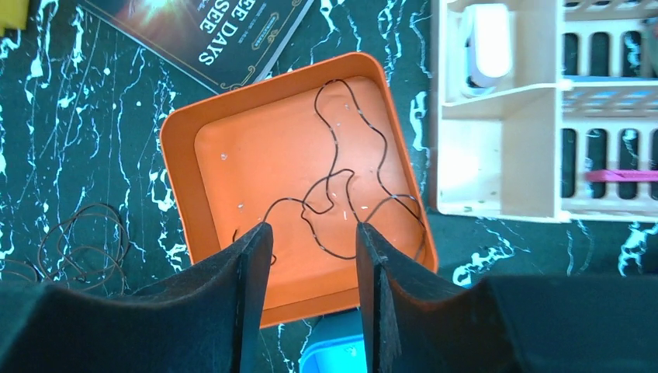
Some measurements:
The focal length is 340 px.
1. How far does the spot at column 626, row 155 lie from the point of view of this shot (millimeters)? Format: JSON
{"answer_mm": 275}
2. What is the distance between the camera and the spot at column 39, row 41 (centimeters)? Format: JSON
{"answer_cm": 34.5}
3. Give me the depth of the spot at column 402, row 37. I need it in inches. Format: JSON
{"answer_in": 11.8}
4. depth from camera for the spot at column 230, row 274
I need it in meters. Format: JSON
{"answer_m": 0.087}
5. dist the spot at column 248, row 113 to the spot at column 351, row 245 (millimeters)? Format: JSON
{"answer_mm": 154}
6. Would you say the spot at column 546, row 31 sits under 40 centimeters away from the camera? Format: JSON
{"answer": true}
